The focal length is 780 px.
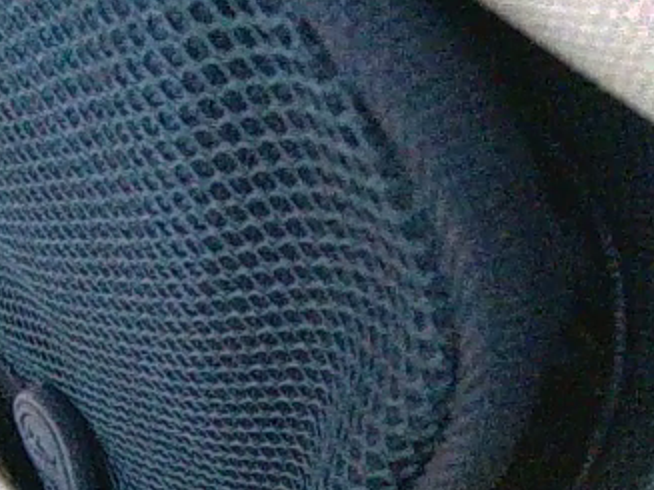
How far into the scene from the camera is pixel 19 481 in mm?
150

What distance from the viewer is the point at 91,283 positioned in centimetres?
9.9

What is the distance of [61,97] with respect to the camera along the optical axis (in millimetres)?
87

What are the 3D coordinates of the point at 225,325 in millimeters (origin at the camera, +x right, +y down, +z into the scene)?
(-11, 9, 84)

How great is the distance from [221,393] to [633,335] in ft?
0.150

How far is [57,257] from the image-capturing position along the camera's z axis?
0.103 m

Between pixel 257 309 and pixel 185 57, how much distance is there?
0.025m

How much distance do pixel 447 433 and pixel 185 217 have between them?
0.035 m

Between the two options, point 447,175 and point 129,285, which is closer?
point 447,175

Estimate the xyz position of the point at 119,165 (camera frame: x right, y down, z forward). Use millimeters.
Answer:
(-22, -8, 84)

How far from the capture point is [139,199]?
0.084 metres

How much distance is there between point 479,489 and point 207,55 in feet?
0.144

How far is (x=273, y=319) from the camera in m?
0.079

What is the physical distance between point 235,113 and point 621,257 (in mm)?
36

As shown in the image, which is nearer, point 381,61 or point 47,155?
point 381,61

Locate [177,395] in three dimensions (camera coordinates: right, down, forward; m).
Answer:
(-0.019, 0.019, 0.096)

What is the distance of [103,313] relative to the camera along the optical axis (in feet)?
0.330

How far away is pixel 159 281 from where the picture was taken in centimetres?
8.8

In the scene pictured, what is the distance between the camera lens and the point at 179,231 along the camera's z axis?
0.081 m
